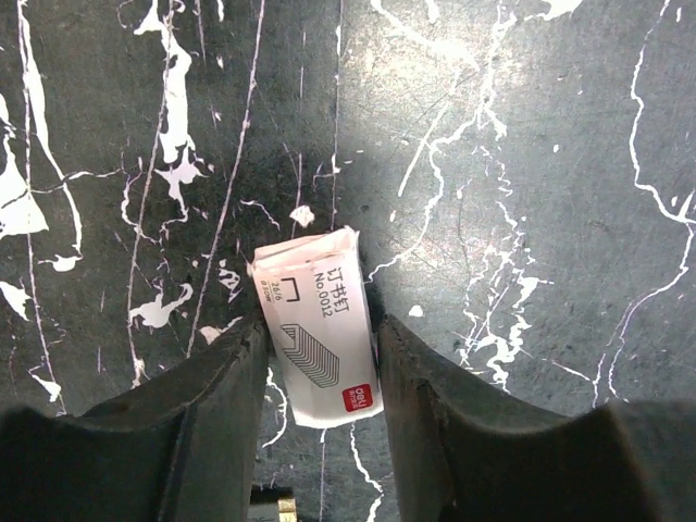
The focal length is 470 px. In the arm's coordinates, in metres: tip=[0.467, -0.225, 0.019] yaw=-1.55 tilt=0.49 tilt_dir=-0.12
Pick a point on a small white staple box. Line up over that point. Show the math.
Small white staple box: pixel (307, 266)
Where the gripper would land: (320, 321)
Offset right in the image ≈ -0.004 m
Offset up in the image ≈ 0.027 m
Image right, in the arm's axes = (cos(yaw), sin(yaw)) = (cos(-1.55), sin(-1.55)) = (0.021, -1.000)
Image up, in the arm's axes = (-sin(yaw), cos(yaw)) = (1.000, 0.021)
Move = offset right · image right + offset up · image up = -0.004 · (0.021, -1.000) + 0.027 · (1.000, 0.021) = (0.027, 0.005) m
New position = tip + move = (0.467, -0.225) + (0.027, 0.005) = (0.494, -0.220) m
Length of the move = √(0.027² + 0.005²) = 0.027 m
Lined up already (within 0.02 m)? 0.027 ≥ 0.02, so no
